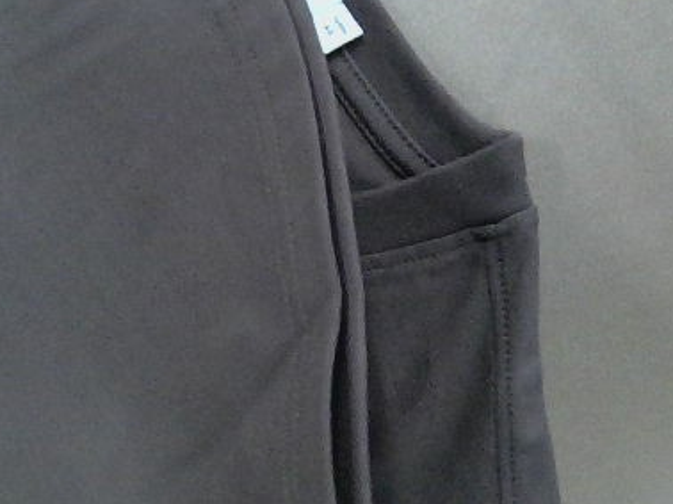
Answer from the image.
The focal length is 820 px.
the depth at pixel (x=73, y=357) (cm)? 23 centimetres
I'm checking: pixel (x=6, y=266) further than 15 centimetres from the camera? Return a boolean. true
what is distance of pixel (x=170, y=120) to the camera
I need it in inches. 9 inches
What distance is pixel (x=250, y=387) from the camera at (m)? 0.22 metres
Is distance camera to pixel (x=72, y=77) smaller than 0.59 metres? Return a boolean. true
